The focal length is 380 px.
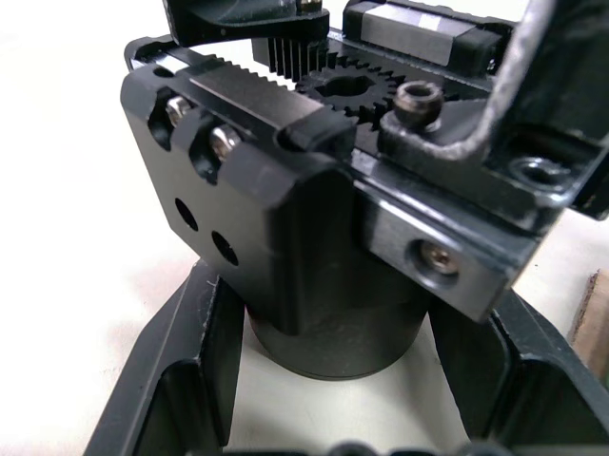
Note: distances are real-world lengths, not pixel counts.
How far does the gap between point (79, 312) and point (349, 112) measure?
9.2cm

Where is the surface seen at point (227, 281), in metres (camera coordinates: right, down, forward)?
(-0.013, 0.009, 0.063)

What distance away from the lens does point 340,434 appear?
0.087 metres

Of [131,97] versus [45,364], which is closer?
[131,97]

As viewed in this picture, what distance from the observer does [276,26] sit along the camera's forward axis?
0.236 feet

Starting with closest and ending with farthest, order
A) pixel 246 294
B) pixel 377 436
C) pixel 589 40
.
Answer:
pixel 589 40 < pixel 246 294 < pixel 377 436

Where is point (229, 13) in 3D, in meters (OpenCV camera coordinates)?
(-0.014, -0.039, 0.068)

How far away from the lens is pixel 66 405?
88 mm

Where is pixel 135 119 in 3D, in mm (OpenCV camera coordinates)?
(-27, -17, 61)

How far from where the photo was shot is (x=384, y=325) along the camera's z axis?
0.256 feet

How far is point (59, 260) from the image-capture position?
115 mm

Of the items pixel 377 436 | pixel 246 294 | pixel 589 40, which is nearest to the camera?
pixel 589 40

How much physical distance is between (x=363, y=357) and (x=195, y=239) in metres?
0.048

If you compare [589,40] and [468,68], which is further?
[468,68]

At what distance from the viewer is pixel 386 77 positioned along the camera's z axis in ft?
0.211

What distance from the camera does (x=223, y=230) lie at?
5.6 cm

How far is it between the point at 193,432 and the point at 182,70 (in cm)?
6.2

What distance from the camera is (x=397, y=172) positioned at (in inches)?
1.99

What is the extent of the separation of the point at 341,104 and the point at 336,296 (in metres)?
0.032

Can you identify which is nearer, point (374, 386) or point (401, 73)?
point (401, 73)

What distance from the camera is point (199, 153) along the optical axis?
0.054 meters
